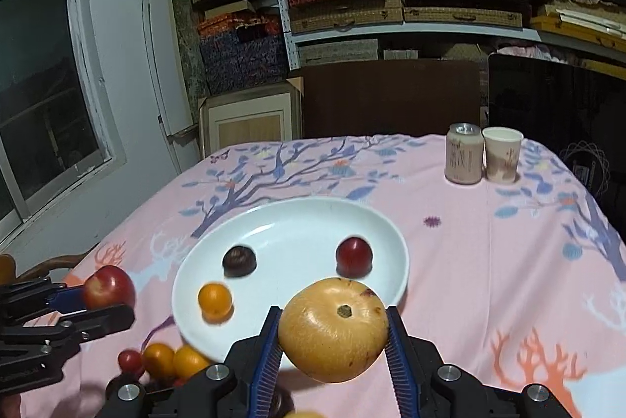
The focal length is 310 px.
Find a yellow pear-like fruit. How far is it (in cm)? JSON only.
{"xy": [333, 329], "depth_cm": 10.5}
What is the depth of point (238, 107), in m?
1.456
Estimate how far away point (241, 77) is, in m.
1.509
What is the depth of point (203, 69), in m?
1.540
